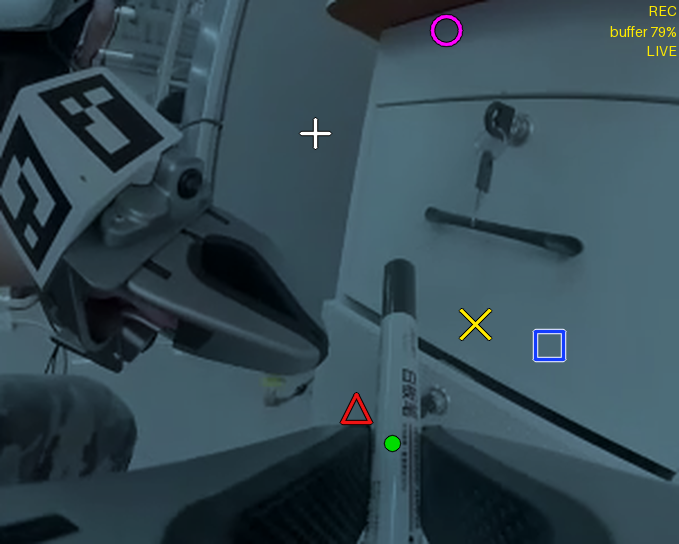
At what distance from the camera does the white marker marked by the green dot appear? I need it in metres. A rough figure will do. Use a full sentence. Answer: The white marker marked by the green dot is at a depth of 0.11 m.
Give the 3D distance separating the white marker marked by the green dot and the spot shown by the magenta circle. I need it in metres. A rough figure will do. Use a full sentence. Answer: Taking depth into account, the white marker marked by the green dot and the spot shown by the magenta circle are 0.31 m apart.
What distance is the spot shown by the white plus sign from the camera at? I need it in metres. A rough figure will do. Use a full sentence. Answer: Looking through the camera, the spot shown by the white plus sign is about 1.11 m away.
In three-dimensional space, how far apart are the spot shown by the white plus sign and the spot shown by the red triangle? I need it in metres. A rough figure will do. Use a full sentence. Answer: In the real scene, the spot shown by the white plus sign and the spot shown by the red triangle are separated by 0.99 m, point to point.
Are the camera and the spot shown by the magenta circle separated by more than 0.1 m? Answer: Yep.
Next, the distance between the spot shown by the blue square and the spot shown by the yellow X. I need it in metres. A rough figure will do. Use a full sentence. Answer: The 3D distance between the spot shown by the blue square and the spot shown by the yellow X comes to 0.06 m.
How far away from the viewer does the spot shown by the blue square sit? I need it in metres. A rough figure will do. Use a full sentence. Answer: Relative to the camera, the spot shown by the blue square sits at a depth of 0.18 m.
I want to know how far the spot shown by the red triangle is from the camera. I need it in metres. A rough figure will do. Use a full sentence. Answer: The depth of the spot shown by the red triangle is 0.33 m.
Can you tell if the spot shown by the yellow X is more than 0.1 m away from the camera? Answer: Yep.
